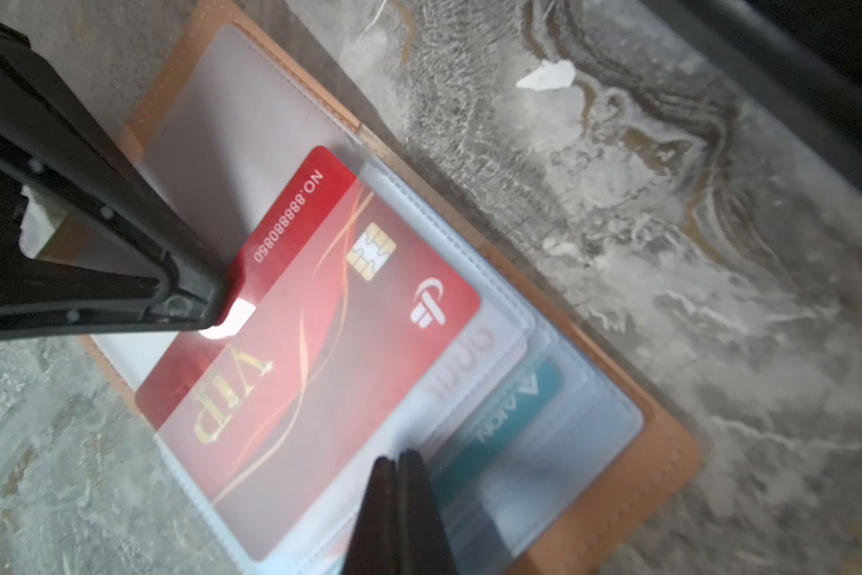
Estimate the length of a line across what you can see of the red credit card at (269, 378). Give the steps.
Actual span: about 8.3 cm
Opposite edges: (189, 473), (404, 221)
Span in the image = sqrt((404 - 189)^2 + (473 - 221)^2) = 331 px
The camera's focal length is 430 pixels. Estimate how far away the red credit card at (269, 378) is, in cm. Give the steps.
Depth = focal length * actual span / span in the image = 430 * 8.3 / 331 = 10.8 cm
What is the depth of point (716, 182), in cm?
8.9
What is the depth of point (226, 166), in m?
0.122
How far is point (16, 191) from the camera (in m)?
0.112
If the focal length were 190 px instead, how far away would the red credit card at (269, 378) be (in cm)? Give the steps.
Depth = focal length * actual span / span in the image = 190 * 8.3 / 331 = 4.8 cm
